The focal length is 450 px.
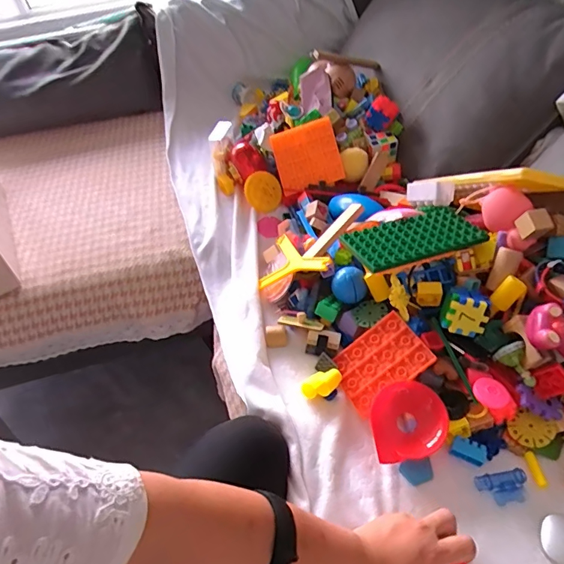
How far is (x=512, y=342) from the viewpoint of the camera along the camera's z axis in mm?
556

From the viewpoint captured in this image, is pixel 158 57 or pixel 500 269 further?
pixel 158 57

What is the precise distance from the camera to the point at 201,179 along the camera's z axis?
0.971 meters

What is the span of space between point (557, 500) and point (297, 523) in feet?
1.085

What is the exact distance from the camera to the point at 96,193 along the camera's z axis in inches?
38.06

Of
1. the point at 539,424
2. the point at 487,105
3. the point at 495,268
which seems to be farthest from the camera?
the point at 487,105

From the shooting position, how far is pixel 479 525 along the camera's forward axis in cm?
50.5

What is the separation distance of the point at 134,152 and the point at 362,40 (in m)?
0.622

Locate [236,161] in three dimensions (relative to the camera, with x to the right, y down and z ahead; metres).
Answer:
(-0.093, -0.248, 0.921)

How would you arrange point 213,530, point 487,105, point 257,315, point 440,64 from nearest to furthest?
point 213,530, point 257,315, point 487,105, point 440,64

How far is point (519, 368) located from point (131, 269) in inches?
25.42

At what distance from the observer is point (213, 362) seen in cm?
75.1

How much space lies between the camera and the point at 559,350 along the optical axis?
51.7 centimetres

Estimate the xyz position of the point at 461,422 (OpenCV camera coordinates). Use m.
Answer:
(0.223, 0.174, 0.555)

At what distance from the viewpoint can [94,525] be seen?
247 mm

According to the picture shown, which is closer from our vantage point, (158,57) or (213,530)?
(213,530)

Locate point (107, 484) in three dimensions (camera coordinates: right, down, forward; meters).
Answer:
(-0.105, 0.122, 0.269)

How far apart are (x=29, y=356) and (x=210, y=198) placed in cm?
45.6

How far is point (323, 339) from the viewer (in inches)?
25.69

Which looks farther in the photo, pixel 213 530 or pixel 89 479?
pixel 213 530

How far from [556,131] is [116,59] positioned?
1.003m

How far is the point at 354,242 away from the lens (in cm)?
62.5

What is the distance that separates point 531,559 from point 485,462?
0.103 m
